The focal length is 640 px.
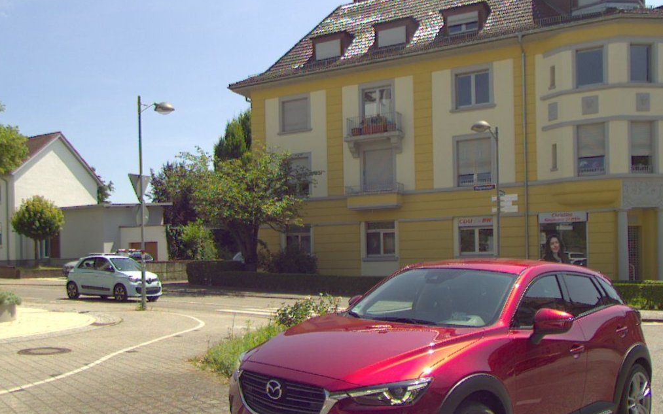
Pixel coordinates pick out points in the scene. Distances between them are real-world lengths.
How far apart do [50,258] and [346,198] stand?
2325 centimetres

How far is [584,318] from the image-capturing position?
474 centimetres

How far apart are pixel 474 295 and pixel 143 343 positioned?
5.66 m

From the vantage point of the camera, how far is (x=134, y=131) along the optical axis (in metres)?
17.5

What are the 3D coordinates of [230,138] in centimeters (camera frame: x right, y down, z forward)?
(-733, -469, 4627)

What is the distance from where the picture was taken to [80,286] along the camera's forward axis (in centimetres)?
2172

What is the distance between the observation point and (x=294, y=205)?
34.1m

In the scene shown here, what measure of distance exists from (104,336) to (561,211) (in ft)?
75.4

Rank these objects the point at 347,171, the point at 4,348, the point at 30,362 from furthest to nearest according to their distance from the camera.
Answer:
the point at 347,171, the point at 4,348, the point at 30,362

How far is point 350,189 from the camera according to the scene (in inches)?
1251

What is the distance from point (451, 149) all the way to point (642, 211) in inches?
324

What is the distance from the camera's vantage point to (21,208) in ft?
121

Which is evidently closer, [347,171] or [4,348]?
[4,348]

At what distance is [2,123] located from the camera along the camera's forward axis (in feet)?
89.8

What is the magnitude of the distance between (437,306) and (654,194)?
81.9ft

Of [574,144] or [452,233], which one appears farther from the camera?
[452,233]

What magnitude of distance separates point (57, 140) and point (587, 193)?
122ft

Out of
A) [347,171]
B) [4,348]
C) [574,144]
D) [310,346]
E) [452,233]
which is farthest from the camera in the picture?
[347,171]

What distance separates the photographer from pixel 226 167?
29.2 metres

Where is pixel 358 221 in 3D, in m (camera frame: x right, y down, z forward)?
(1.26, 0.72, 32.65)

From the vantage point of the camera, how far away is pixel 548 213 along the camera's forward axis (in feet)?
95.1

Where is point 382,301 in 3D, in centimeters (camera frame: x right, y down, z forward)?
(44, 80, 570)
